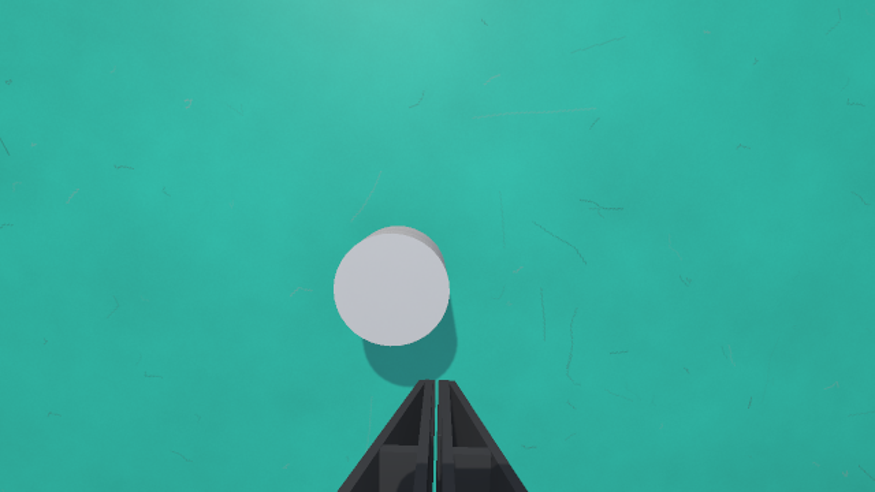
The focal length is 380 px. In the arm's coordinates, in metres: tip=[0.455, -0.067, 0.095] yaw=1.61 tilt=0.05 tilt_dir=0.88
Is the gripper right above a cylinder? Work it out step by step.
Cylinder: at (393, 286)
Where the gripper would land: (433, 322)
Offset right in the picture ≈ -0.014 m
Offset up in the picture ≈ 0.023 m
Picture right, in the arm's axes = (cos(yaw), sin(yaw)) = (cos(1.61), sin(1.61)) = (-0.039, 0.999)
Picture up, in the arm's axes = (-sin(yaw), cos(yaw)) = (-0.999, -0.039)
Move = offset right · picture right + offset up · picture up = -0.014 · (-0.039, 0.999) + 0.023 · (-0.999, -0.039) = (-0.022, -0.015) m
Goal = tip + move = (0.455, -0.067) + (-0.022, -0.015) = (0.433, -0.082) m
Length of the move = √((-0.022)² + (-0.015)²) = 0.027 m
Lined up (within 0.02 m)? 0.027 ≥ 0.02, so no
